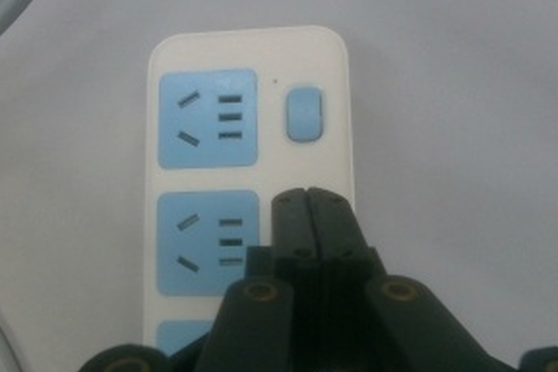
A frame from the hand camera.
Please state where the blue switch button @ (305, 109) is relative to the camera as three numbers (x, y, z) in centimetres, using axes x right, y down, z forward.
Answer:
[1.2, -2.8, 14.0]
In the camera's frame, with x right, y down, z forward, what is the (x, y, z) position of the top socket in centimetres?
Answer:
[-2.1, -3.2, 14.4]
